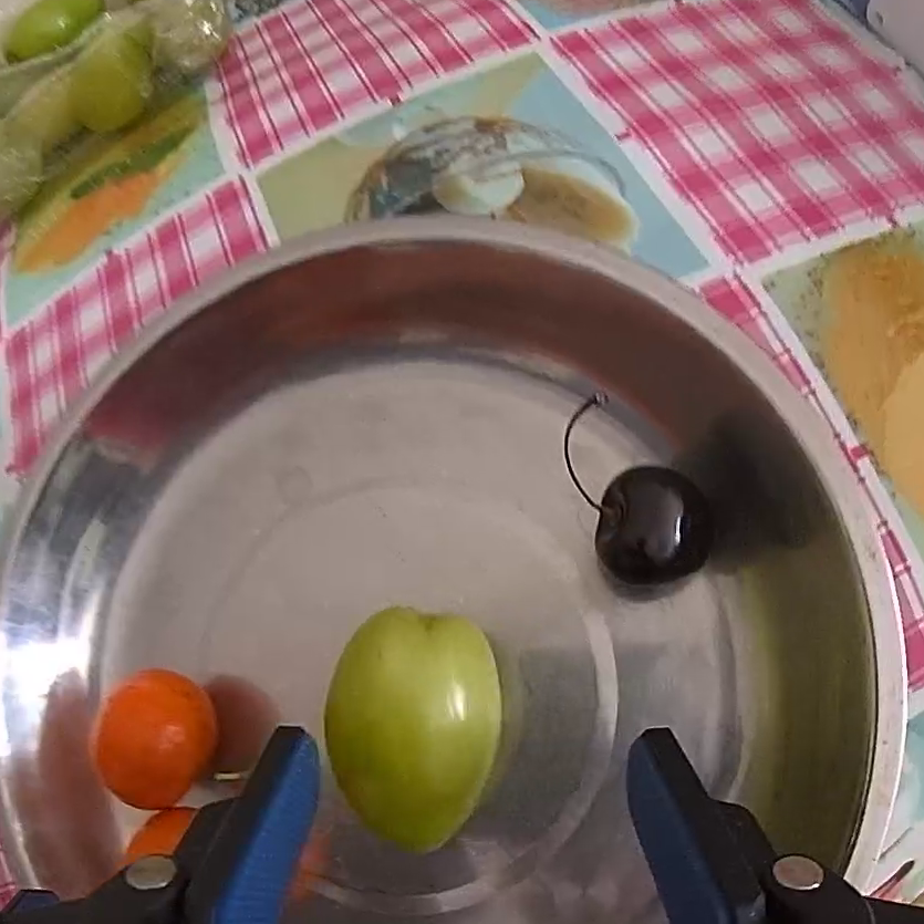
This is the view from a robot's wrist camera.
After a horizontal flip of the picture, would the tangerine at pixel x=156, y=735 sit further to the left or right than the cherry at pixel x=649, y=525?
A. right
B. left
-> A
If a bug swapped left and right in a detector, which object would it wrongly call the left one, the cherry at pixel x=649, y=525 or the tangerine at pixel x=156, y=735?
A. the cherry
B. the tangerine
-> A
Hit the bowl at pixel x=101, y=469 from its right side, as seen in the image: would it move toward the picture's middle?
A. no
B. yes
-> A
